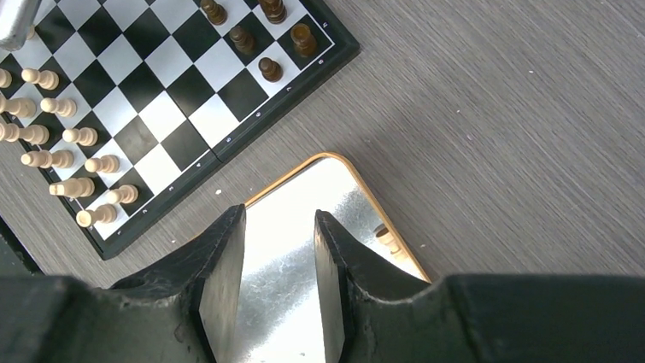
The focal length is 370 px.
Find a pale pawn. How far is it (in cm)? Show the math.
Pixel: (102, 215)
Opposite edges: (76, 219), (115, 211)
Apparent size = √((115 - 76)² + (219 - 211)²) = 40 px
Actual size ≈ 3.2 cm
Depth = focal length · actual size / apparent size = 370 · 3.2 / 40 = 29.6 cm
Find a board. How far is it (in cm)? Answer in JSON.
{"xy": [175, 98], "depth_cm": 30.7}
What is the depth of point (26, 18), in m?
0.190
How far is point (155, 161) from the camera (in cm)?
31.3
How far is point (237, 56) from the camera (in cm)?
29.6
